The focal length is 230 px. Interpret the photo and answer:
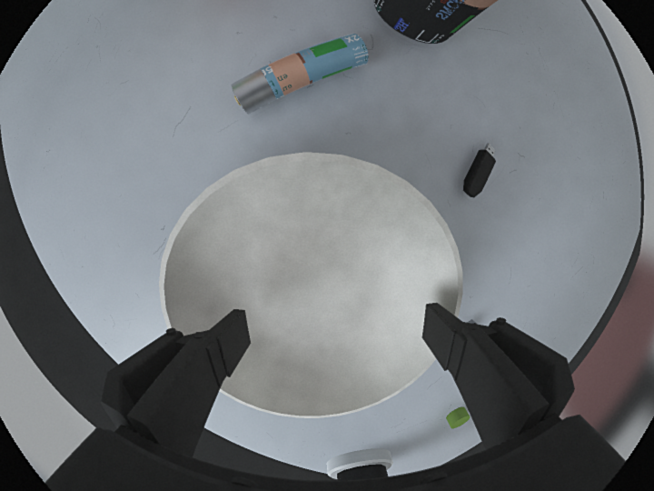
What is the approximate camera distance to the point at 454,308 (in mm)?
103

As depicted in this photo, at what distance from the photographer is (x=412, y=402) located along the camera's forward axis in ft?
0.58

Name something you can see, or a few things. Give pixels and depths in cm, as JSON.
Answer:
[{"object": "bowl", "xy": [313, 280], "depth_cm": 12.4}, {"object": "cap", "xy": [458, 417], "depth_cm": 18.3}, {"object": "battery", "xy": [299, 71], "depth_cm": 8.1}, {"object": "plug", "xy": [480, 171], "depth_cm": 10.8}]

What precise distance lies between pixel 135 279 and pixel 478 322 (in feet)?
0.86

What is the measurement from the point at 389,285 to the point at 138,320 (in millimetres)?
185

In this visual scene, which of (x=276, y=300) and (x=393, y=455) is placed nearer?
(x=276, y=300)

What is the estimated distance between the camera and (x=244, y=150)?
0.344 ft

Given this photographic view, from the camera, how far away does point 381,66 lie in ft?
0.31

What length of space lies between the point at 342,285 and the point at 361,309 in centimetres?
2.1

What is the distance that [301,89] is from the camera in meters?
0.10

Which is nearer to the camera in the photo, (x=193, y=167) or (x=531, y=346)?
(x=531, y=346)

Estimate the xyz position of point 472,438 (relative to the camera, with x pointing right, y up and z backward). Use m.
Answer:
(0.269, -0.356, -0.253)

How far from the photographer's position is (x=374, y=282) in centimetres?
12.7

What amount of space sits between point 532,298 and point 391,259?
0.17m

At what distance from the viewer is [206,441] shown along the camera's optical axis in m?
1.15

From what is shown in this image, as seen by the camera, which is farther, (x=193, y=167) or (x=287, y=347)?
(x=287, y=347)

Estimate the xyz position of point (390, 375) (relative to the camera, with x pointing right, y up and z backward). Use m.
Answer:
(0.040, -0.083, -0.126)

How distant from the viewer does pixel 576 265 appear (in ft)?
0.50
